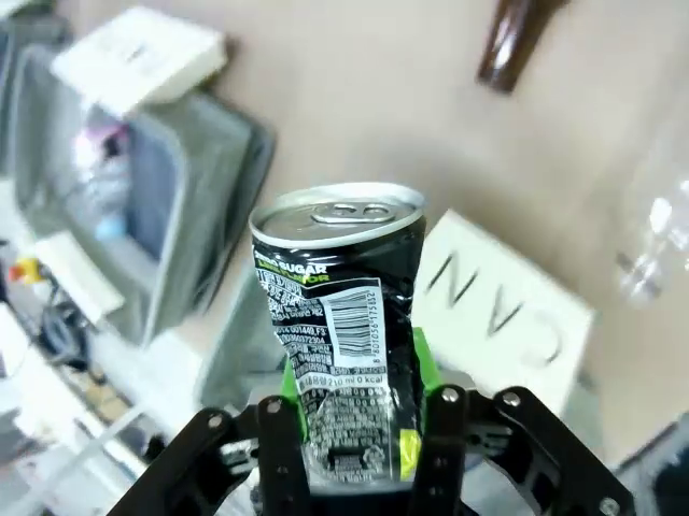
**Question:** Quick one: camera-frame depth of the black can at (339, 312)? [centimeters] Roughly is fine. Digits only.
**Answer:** 11

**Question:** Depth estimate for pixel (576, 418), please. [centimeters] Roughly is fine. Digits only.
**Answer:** 26

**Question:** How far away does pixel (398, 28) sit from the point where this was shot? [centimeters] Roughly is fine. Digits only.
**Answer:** 23

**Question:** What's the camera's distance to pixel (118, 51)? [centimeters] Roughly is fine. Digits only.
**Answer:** 24

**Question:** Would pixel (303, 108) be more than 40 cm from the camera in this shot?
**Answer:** No

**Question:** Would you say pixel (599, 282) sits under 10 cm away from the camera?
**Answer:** No

